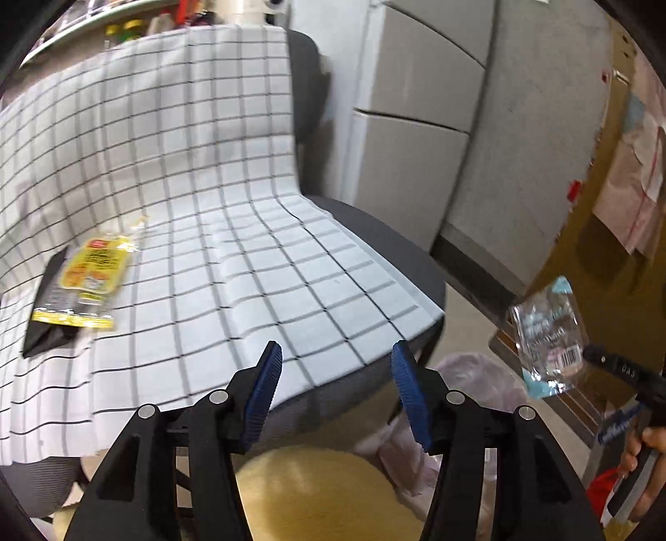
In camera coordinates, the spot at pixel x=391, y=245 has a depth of 0.335 metres.
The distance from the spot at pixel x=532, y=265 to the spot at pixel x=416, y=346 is 0.839 metres.
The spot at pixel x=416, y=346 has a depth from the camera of 0.234 metres.
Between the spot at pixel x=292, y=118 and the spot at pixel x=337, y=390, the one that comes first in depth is the spot at pixel x=337, y=390.
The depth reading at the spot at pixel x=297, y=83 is 0.352 metres.
